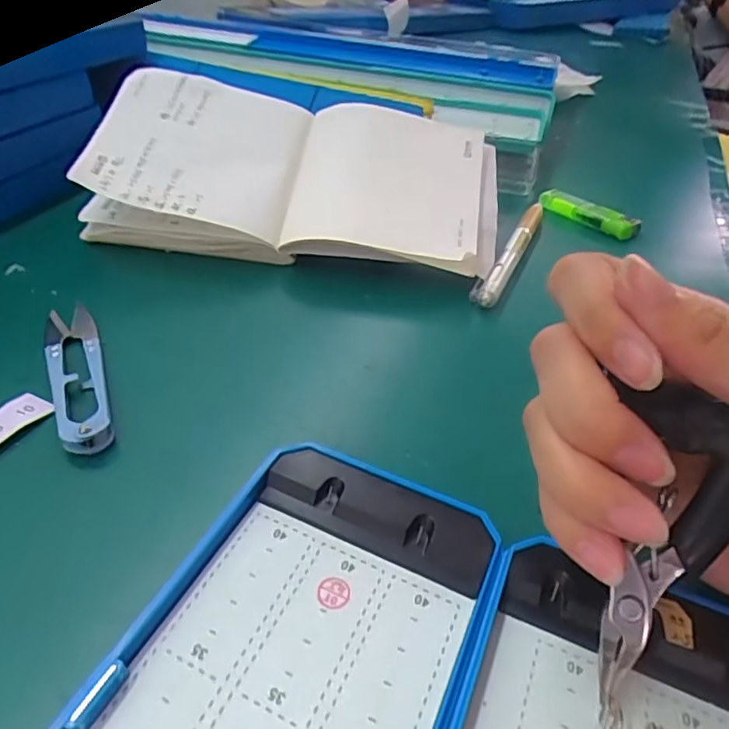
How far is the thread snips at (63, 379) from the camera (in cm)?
25.3
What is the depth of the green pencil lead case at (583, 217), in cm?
38.7
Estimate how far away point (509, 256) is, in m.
0.349
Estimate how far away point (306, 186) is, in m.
0.345
